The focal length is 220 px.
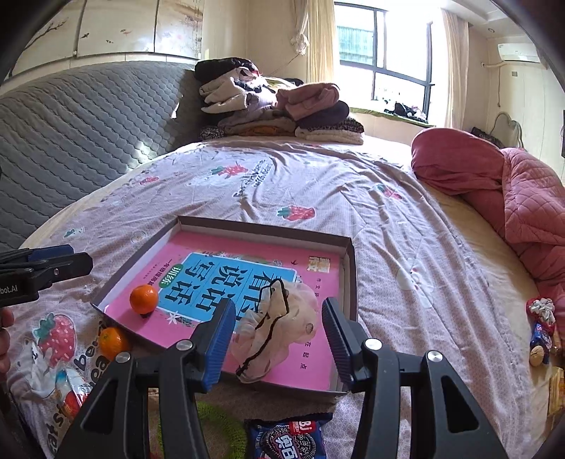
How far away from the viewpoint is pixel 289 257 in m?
0.32

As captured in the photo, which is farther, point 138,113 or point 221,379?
point 138,113

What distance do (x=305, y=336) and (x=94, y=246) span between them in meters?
0.44

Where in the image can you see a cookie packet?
(289,437)

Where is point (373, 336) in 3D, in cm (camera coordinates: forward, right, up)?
(21.1, 10.3, -10.0)

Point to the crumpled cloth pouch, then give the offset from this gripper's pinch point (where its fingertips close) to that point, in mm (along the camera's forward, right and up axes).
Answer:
[278,328], offset (4, -2, -16)

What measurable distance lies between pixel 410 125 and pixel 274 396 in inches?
119.66

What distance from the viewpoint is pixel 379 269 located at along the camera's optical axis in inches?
11.76

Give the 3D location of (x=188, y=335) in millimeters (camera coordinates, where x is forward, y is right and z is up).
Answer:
(206, -100, -95)

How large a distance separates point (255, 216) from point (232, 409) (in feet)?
1.09

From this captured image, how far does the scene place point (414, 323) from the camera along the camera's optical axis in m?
0.21

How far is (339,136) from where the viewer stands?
3.380ft

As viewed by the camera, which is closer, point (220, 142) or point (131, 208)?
point (131, 208)

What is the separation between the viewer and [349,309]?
8.79 inches

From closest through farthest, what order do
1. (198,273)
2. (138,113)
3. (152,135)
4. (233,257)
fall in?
(198,273) < (233,257) < (138,113) < (152,135)

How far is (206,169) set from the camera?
0.62 m

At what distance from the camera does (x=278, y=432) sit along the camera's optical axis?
116 millimetres

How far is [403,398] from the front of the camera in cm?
14.7

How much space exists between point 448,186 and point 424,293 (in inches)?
21.12
